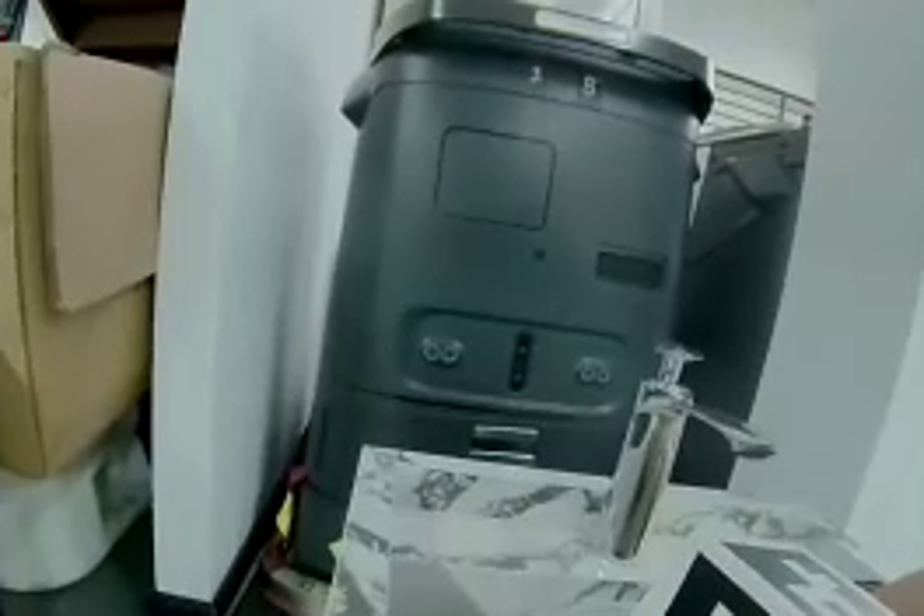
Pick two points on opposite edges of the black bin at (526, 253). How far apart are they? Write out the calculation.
Real size ≈ 54.9 cm
Edge pixels: (335, 277), (676, 317)
Size in the image = √((676 - 335)² + (317 - 277)²) = 343 px
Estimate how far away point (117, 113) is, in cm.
51.9
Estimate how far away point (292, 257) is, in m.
1.026
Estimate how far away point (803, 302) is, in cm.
62.6
